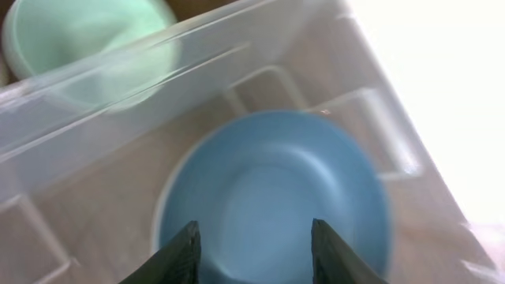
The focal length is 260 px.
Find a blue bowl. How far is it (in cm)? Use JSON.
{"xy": [278, 173], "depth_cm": 26.8}
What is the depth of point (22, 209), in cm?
21.0
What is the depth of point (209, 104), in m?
0.28
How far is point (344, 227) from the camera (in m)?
0.26
